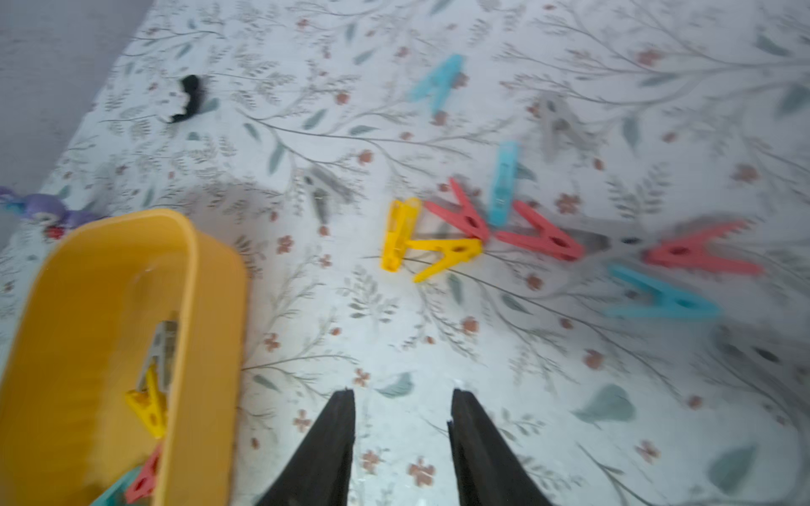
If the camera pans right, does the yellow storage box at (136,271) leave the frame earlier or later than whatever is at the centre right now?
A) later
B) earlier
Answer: B
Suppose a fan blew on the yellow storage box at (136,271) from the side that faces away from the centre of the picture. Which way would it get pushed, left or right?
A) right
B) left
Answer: A
